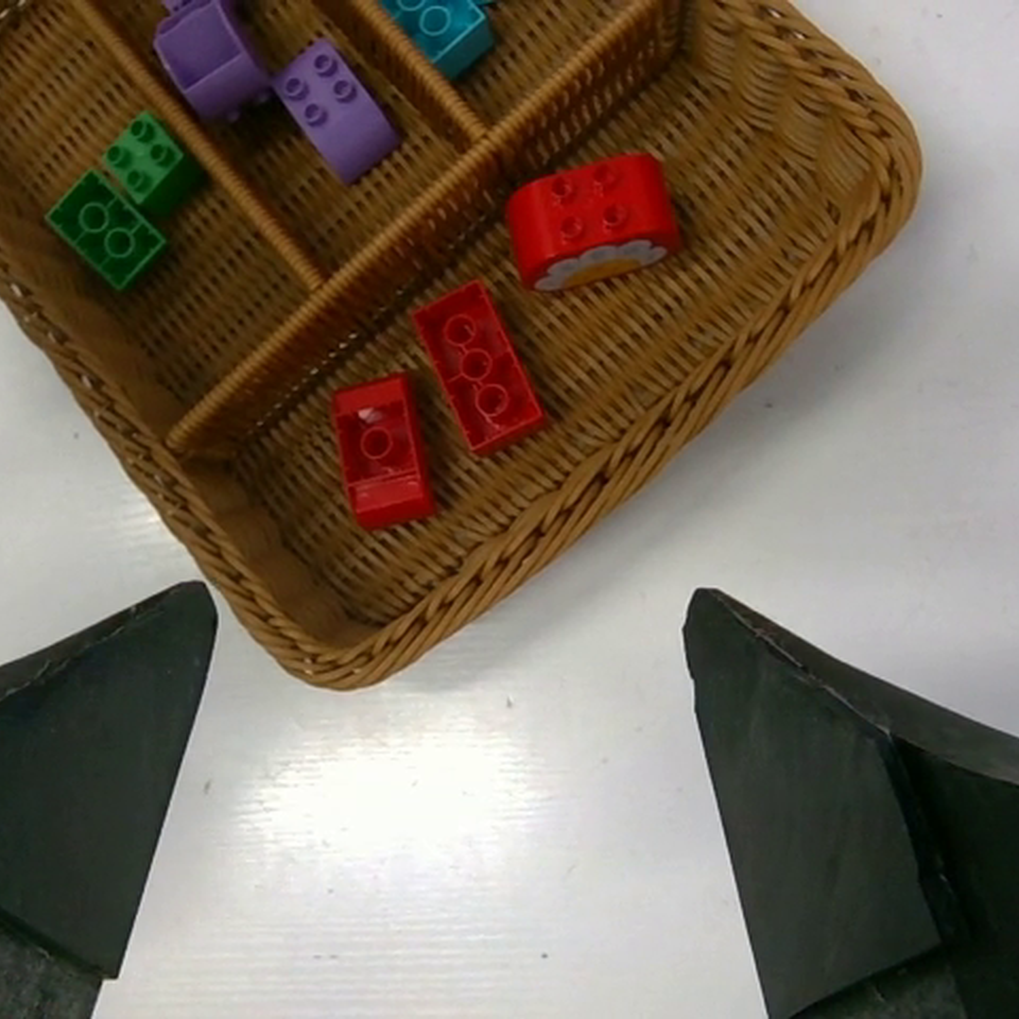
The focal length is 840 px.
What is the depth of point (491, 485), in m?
0.351
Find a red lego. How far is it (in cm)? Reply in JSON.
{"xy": [597, 221], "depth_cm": 31.0}
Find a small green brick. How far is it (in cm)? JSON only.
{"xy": [111, 234], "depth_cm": 37.5}
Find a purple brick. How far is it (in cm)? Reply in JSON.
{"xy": [327, 100], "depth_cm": 35.7}
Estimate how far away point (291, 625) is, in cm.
31.2
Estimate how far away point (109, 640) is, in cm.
11.3
